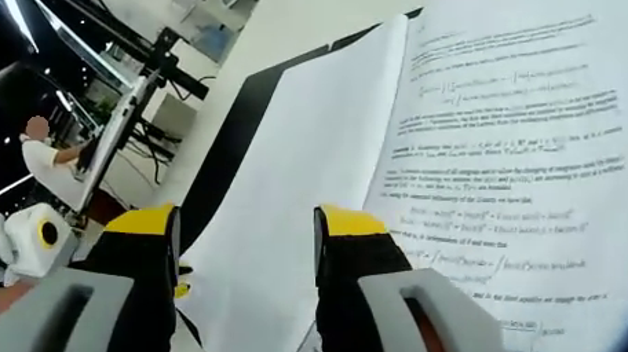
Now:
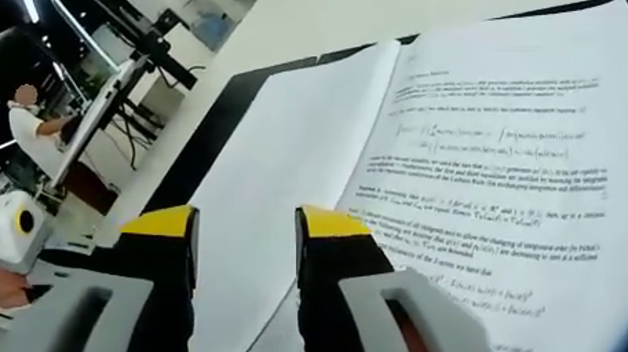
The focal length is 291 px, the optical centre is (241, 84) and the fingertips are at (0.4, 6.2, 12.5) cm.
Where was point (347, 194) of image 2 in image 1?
[384, 159]
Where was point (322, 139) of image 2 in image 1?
[350, 117]
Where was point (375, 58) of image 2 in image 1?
[386, 35]
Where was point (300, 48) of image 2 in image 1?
[309, 41]
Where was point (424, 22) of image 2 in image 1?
out of view
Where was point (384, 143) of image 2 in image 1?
[410, 106]
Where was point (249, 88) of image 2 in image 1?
[265, 87]
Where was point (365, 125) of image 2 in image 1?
[389, 95]
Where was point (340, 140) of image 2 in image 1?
[368, 114]
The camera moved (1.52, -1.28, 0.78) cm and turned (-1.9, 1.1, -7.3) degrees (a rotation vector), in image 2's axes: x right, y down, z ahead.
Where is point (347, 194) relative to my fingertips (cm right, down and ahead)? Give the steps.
In image 1: (384, 159)
Lens distortion: large, but it mostly cancels out here
Corrected for the turn = (384, 159) rotated by (1.9, -1.1, 7.3) degrees = (366, 165)
Parallax in y = 165 − 194 = -29 px
Pixels from centre = 165 − 84 = 81 px
Depth = (focal length × move down − pixels from centre × move ahead) / parallax = (291 × (-1.28) − 81 × 0.78) / (-29) = (-372.48 − 63.18) / (-29) = -435.66 / (-29) = 15.0 cm
Right of the camera ≈ 6.1 cm
Down from the camera ≈ 6.3 cm
Offset = (right, down, depth) − fingertips = (6.1, 6.3, 15.0) − (0.4, 6.2, 12.5) = (5.7, 0.1, 2.5) cm
Between the fingers? no
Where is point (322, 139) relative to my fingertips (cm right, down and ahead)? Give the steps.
In image 1: (350, 117)
Lens distortion: small
Corrected for the turn = (350, 117) rotated by (1.9, -1.1, 7.3) degrees = (339, 120)
Parallax in y = 120 − 139 = -19 px
Pixels from centre = 120 − 84 = 36 px
Depth = (focal length × move down − pixels from centre × move ahead) / parallax = (291 × (-1.28) − 36 × 0.78) / (-19) = (-372.48 − 28.08) / (-19) = -400.56 / (-19) = 21.1 cm
Right of the camera ≈ 6.1 cm
Down from the camera ≈ 4.2 cm
Offset = (right, down, depth) − fingertips = (6.1, 4.2, 21.1) − (0.4, 6.2, 12.5) = (5.7, -2.0, 8.6) cm
Between the fingers? no
